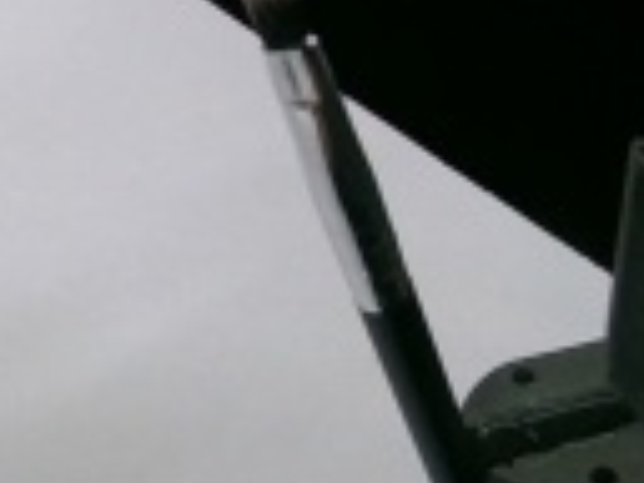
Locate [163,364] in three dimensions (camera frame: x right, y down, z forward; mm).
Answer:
(-50, 38, 337)

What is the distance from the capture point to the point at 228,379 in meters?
0.344

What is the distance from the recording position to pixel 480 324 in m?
0.421

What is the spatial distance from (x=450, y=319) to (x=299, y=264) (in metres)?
0.059

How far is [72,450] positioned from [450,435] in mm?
197

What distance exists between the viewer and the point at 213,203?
41.5 centimetres

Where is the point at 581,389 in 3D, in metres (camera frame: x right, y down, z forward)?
(0.030, 0.017, 0.138)

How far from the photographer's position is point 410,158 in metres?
0.504

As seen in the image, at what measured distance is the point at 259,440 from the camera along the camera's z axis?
0.329 meters

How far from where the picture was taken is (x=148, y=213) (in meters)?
0.393

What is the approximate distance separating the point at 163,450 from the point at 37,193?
0.114m

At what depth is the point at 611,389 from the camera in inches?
5.41

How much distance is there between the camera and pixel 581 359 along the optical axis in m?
0.144

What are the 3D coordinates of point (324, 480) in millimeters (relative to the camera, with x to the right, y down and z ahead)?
(-1, 69, 328)

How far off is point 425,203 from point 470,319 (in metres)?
0.071

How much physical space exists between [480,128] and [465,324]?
30.88 inches

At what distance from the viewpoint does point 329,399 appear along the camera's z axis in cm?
35.6
